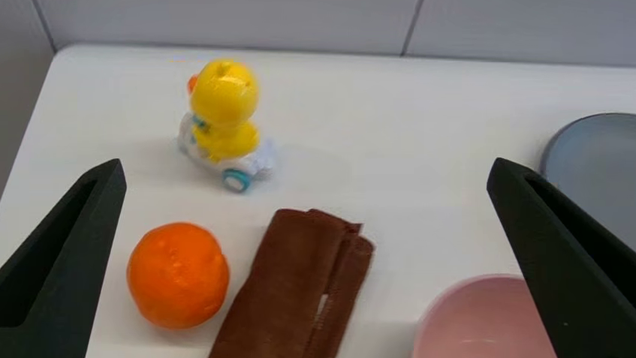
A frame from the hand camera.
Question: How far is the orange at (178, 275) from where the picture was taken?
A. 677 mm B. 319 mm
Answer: B.

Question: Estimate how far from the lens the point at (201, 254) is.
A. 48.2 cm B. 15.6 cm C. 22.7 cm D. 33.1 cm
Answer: D.

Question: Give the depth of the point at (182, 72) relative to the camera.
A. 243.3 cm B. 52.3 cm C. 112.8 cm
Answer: B.

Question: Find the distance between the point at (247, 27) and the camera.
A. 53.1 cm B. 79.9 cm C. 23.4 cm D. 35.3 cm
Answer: A.

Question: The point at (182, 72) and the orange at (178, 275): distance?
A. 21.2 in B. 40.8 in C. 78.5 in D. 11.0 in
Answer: D.

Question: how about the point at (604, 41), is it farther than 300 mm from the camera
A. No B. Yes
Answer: B.

